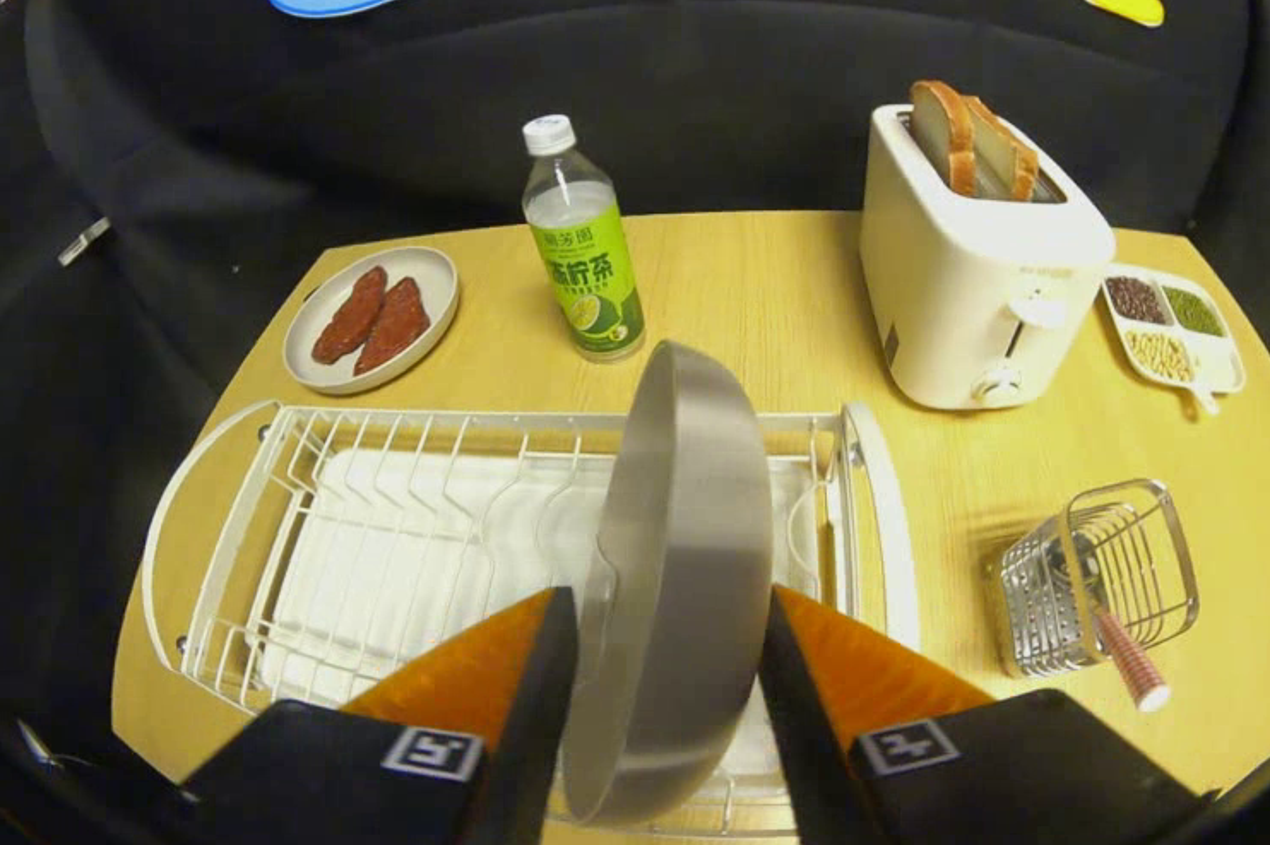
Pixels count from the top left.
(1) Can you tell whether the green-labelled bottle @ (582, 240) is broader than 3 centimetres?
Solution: Yes.
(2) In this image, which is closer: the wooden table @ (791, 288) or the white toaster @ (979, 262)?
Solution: The white toaster is closer.
